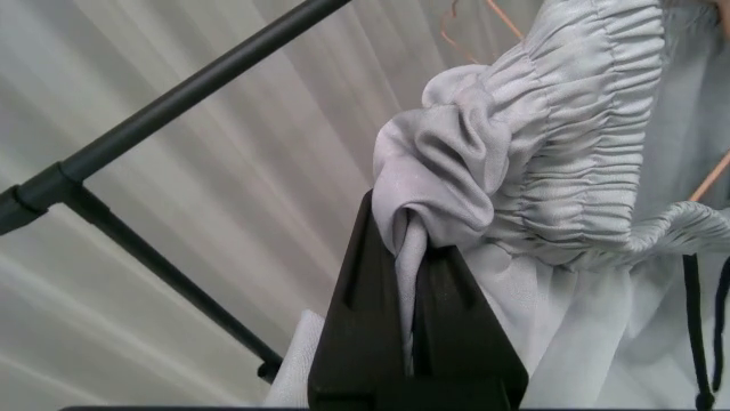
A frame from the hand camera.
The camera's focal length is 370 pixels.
Operator: I'd like the distance from the camera to the spot at pixel (307, 217).
1. 228.4 centimetres
2. 118.8 centimetres
Robot: 2.
Operator: hey which is further back, the spot at pixel (208, 119) or the spot at pixel (129, 336)
1. the spot at pixel (208, 119)
2. the spot at pixel (129, 336)
Robot: 2.
Operator: Estimate the real-world distance between the spot at pixel (19, 332) and the spot at pixel (129, 336).
1. 25.0 centimetres
2. 38.8 centimetres
3. 16.0 centimetres
Robot: 1.
Operator: distance from camera to the spot at pixel (313, 69)?
1. 170.3 centimetres
2. 61.1 centimetres
3. 284.5 centimetres
4. 102.0 centimetres
Robot: 4.
Operator: What's the depth of the spot at pixel (330, 63) in this frame?
1. 103.1 centimetres
2. 327.7 centimetres
3. 57.8 centimetres
4. 183.8 centimetres
Robot: 1.
Operator: Has the spot at pixel (71, 322) got more than 140 centimetres of space between it and the camera?
1. Yes
2. No
Robot: 2.
Operator: Can you tell how far the spot at pixel (19, 332) is from the camera?
1. 96.7 centimetres
2. 48.9 centimetres
Robot: 1.
